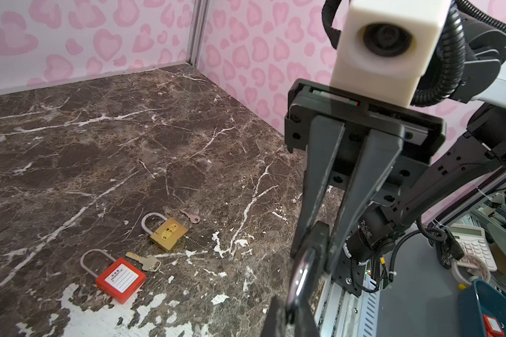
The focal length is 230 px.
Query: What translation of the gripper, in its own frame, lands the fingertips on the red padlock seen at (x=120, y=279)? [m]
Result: The fingertips will meet the red padlock seen at (x=120, y=279) after a gripper-frame move of 0.23 m left, 0.18 m down and 0.17 m forward.
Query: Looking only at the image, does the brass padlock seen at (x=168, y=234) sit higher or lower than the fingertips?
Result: In the image, the brass padlock seen at (x=168, y=234) appears higher than the fingertips.
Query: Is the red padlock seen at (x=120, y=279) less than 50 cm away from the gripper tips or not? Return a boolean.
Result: true
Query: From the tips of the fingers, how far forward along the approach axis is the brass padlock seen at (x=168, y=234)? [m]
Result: 0.25 m forward.
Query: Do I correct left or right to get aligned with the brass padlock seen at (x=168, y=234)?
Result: That's left.
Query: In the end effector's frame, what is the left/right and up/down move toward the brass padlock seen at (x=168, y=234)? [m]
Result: The gripper should go 0.20 m left and 0.17 m down.
